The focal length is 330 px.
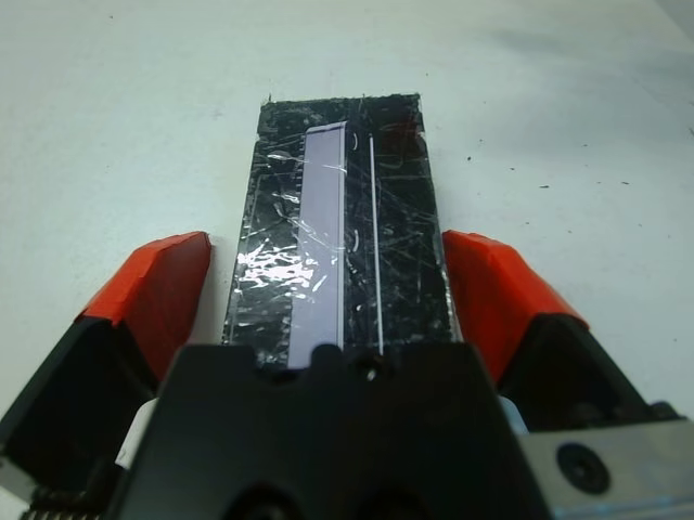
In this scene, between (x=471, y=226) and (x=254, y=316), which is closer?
(x=254, y=316)

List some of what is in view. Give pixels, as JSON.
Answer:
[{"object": "lid", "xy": [337, 249]}]

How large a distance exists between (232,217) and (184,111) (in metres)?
0.081

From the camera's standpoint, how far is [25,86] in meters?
0.199

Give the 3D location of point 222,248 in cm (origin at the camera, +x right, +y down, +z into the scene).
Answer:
(-4.4, -1.0, 14.0)

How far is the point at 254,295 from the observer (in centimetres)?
9.9

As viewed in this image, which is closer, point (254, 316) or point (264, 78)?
point (254, 316)

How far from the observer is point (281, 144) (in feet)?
0.424

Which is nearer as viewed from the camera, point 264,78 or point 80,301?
point 80,301

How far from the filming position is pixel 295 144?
0.129 meters

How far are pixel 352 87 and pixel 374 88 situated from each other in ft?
0.041

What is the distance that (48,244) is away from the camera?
14.4 cm

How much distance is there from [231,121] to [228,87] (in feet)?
0.098

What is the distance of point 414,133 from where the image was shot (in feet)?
0.412

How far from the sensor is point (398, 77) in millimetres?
192

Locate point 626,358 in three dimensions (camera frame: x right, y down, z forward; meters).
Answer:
(0.108, 0.031, 0.115)

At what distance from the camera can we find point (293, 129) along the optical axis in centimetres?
13.2

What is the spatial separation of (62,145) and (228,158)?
0.304 ft
